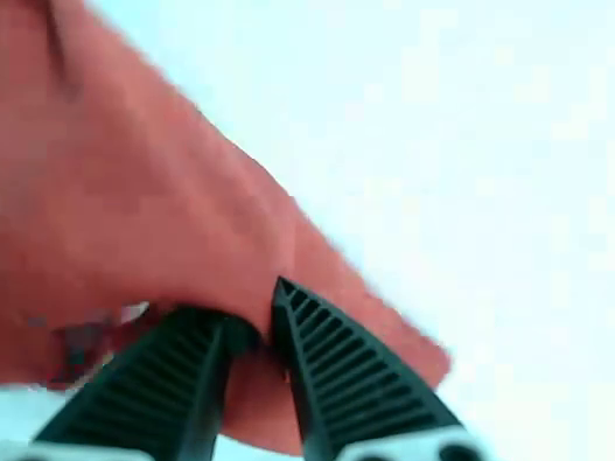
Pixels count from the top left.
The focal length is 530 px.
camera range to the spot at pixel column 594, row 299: 250 mm
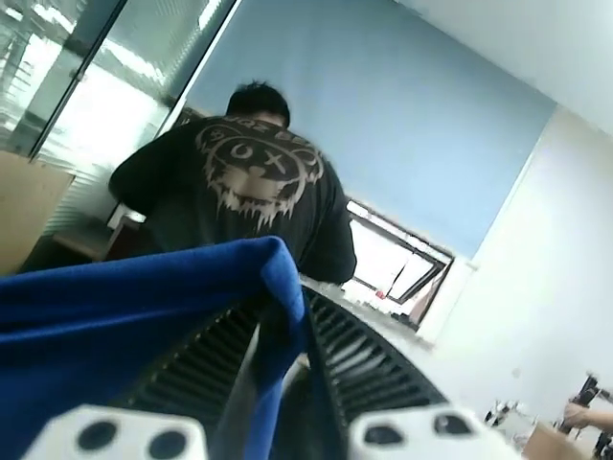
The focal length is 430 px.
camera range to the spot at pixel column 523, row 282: 2368 mm
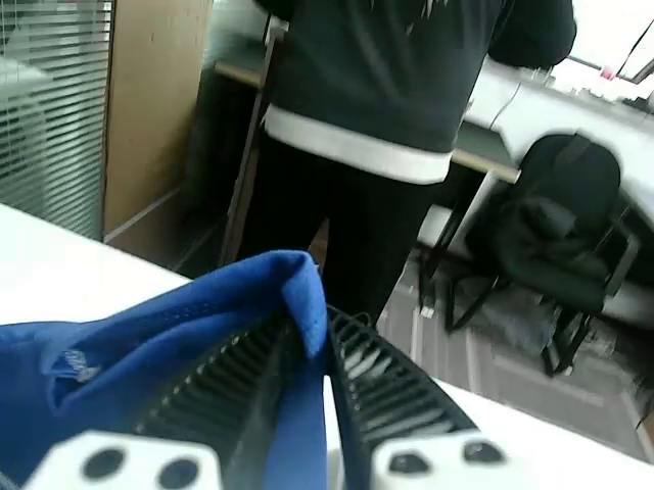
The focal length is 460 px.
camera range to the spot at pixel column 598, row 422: 1650 mm
